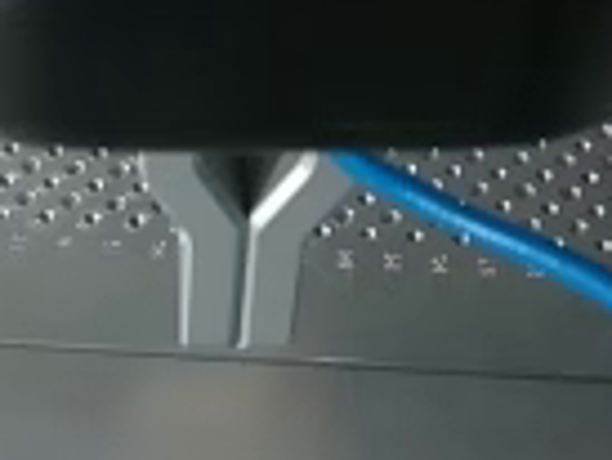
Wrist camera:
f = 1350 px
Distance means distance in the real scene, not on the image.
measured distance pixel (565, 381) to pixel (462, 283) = 2.3 inches
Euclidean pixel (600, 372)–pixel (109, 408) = 7.7 inches
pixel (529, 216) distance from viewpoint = 24.0 inches
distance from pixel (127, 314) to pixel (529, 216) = 7.2 inches
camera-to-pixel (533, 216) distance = 24.0 inches
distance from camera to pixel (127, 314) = 21.6 inches
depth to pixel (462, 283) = 22.8 inches
